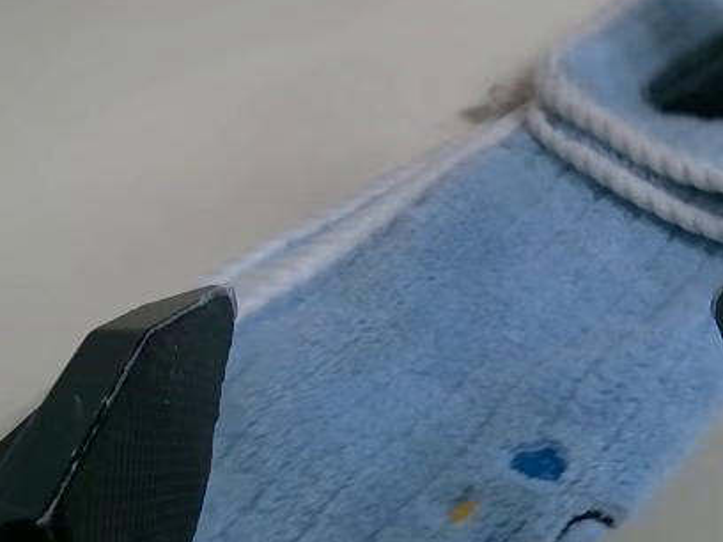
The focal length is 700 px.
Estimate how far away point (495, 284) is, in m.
0.178
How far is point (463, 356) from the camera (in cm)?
16.1
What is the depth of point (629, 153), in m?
0.212
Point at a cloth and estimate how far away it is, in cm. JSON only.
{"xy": [479, 362], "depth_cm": 16.1}
